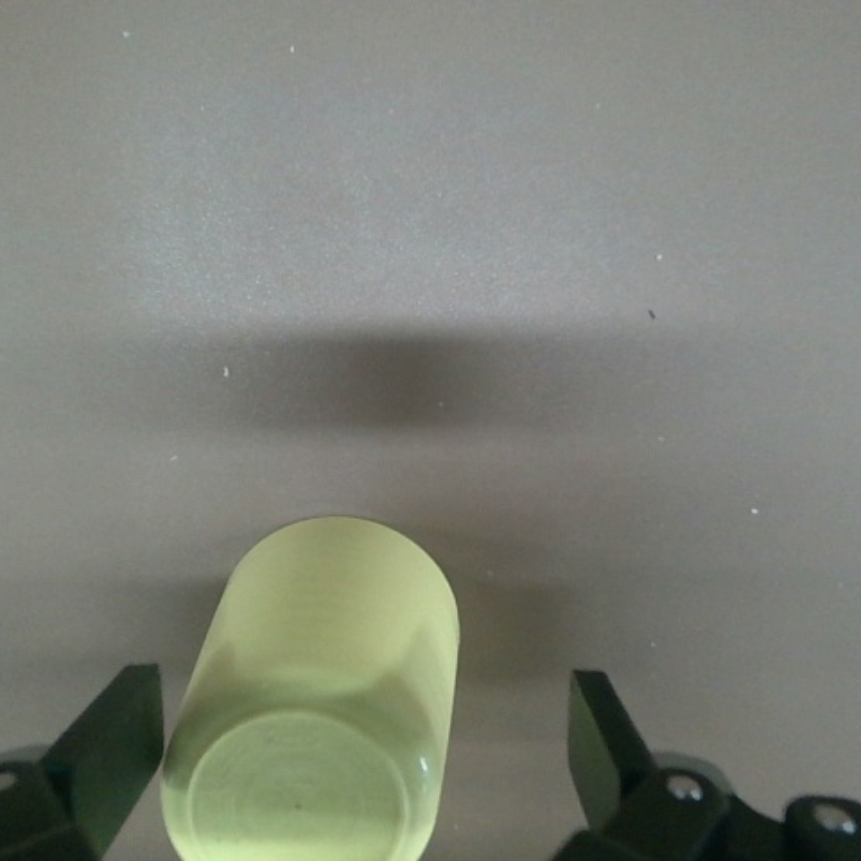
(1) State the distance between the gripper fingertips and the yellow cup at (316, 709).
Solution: My estimate: 0.039 meters.
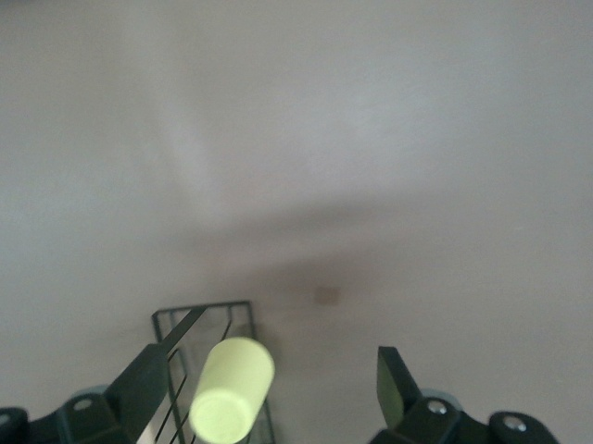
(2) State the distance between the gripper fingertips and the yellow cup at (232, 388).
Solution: My estimate: 0.141 meters.
